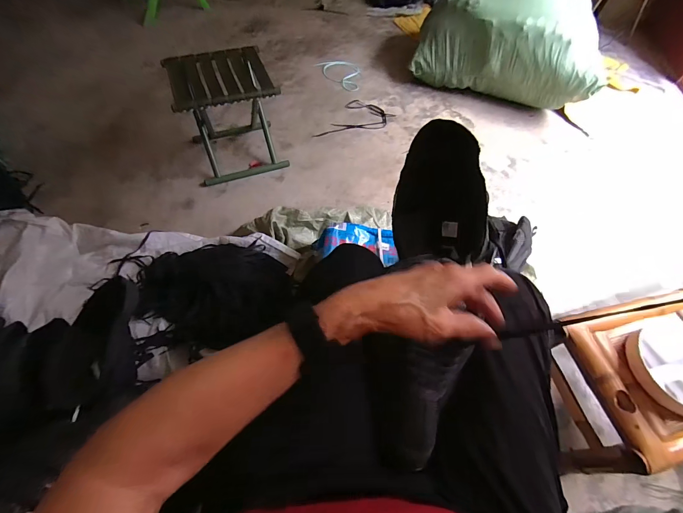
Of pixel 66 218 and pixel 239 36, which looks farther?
pixel 239 36

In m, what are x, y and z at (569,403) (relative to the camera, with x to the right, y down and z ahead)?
(0.483, 0.312, 0.675)

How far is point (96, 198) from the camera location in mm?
1139

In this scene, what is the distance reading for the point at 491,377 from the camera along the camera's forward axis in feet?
1.225

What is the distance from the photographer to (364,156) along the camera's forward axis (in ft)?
4.063

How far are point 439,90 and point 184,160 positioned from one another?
1209 mm

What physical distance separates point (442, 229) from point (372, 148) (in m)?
0.804

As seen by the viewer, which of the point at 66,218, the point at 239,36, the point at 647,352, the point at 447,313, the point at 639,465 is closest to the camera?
the point at 447,313

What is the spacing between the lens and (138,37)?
1595 mm

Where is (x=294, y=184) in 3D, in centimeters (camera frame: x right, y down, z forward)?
(-17.2, -26.1, 115.5)

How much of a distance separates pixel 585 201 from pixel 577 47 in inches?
23.98

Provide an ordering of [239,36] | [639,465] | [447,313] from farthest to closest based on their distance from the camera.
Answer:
1. [239,36]
2. [639,465]
3. [447,313]

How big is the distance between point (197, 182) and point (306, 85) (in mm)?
743

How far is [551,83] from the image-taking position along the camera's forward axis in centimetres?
126.7

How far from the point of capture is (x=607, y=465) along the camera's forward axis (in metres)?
0.585

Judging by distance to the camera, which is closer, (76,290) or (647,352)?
(647,352)

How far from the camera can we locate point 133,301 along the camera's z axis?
55.8 cm

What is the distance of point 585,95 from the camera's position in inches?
50.60

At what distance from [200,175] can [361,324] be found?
1.140m

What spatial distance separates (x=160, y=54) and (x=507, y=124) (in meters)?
1.784

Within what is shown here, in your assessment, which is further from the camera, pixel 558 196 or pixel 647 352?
pixel 558 196

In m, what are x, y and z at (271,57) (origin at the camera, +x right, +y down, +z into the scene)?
(-0.393, -1.112, 1.778)

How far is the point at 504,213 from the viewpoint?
3.829 ft
